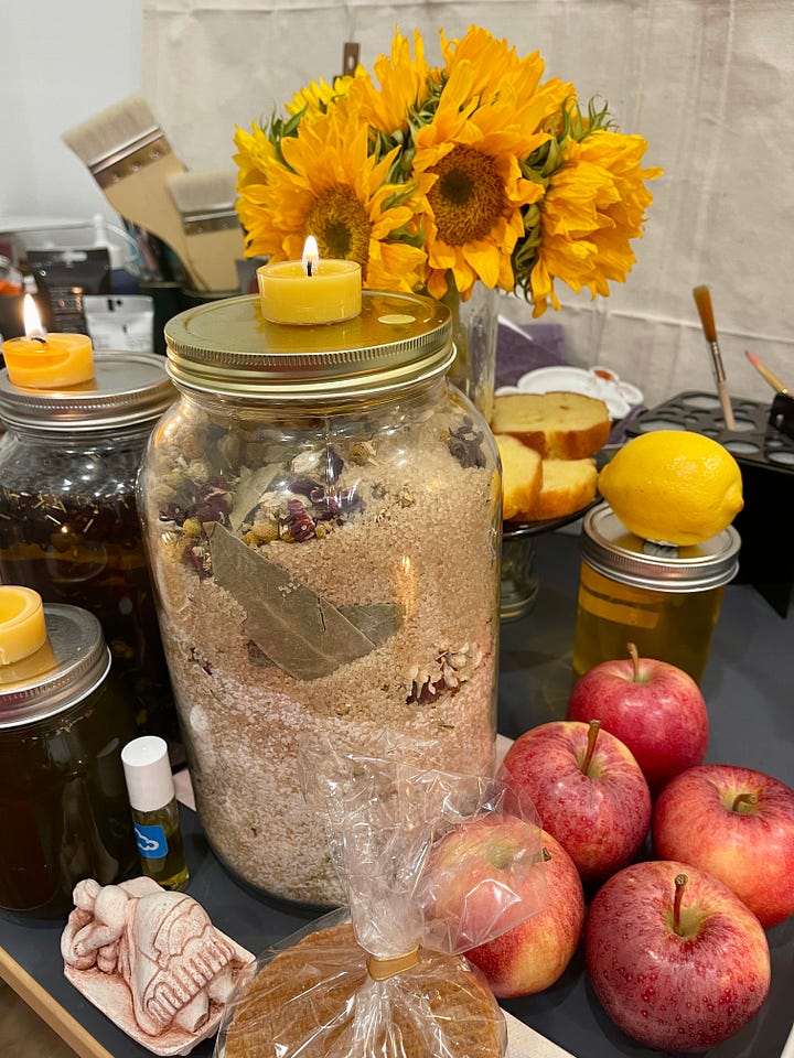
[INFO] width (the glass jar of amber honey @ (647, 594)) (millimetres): 80
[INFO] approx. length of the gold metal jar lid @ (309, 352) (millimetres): 105
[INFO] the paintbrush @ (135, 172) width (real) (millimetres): 53
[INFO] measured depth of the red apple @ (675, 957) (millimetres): 459
